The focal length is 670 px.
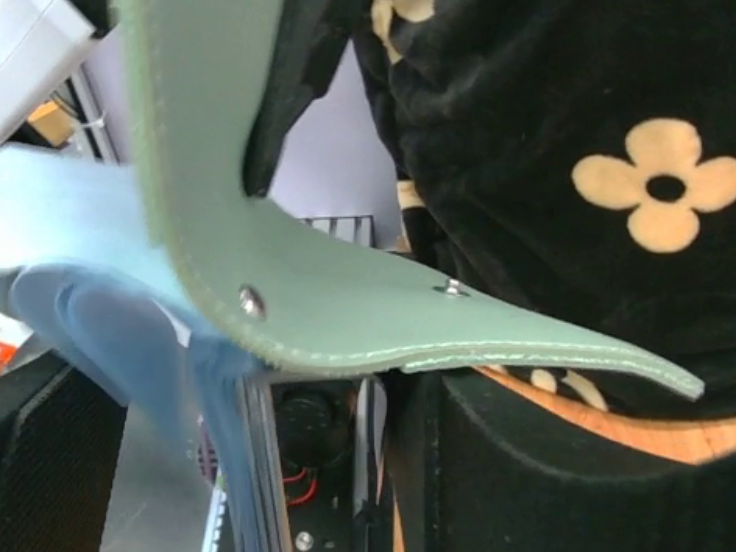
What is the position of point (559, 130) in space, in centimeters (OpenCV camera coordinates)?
(13.1, -10.2, 48.0)

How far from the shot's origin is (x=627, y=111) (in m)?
0.456

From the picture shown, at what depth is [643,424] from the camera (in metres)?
0.595

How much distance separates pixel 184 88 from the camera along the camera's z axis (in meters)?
0.085

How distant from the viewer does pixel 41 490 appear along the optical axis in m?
0.089

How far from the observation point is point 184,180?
3.46 inches

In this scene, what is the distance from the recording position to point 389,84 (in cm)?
58.3

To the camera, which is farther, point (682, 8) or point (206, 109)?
point (682, 8)

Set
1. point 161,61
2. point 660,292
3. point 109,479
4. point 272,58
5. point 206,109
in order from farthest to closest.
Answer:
1. point 660,292
2. point 272,58
3. point 109,479
4. point 206,109
5. point 161,61

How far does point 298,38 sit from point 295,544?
45.7 cm

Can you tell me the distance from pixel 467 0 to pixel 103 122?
43.3 centimetres

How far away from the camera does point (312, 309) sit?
113mm

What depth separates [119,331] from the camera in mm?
112

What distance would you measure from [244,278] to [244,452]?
29 millimetres

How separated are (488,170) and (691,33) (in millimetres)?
166

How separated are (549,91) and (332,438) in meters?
0.302

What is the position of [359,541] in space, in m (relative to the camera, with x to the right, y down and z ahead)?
(-0.009, 0.206, 0.535)

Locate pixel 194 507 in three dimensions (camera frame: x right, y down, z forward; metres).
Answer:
(-0.146, 0.193, 0.557)

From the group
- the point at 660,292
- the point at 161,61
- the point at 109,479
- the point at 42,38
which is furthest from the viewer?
the point at 660,292

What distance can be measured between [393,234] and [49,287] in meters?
0.712

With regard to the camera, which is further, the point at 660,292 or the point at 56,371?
the point at 660,292

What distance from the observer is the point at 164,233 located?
0.084 meters

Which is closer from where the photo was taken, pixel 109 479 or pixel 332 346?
pixel 332 346
